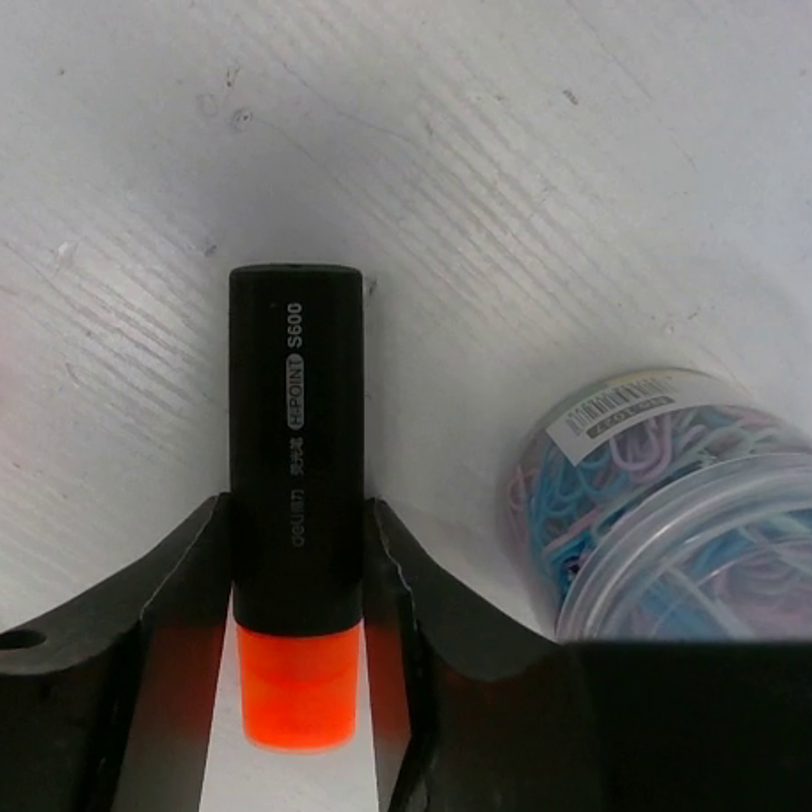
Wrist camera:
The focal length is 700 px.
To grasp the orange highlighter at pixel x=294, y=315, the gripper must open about 2.6 centimeters.
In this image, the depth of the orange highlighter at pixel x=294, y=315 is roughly 12.3 centimeters.
